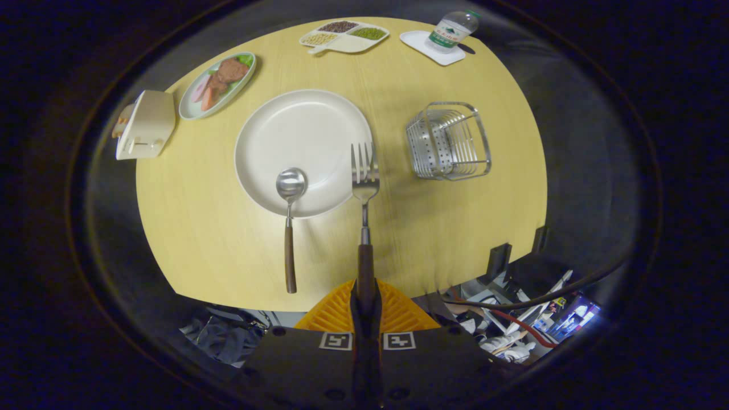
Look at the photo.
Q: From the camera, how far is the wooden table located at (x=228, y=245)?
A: roughly 281mm
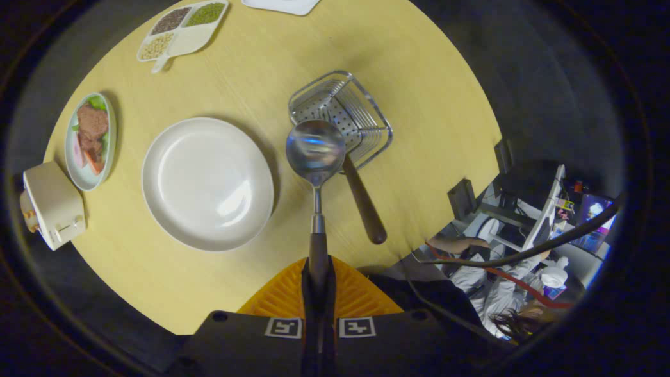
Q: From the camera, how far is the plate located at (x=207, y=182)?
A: roughly 260mm
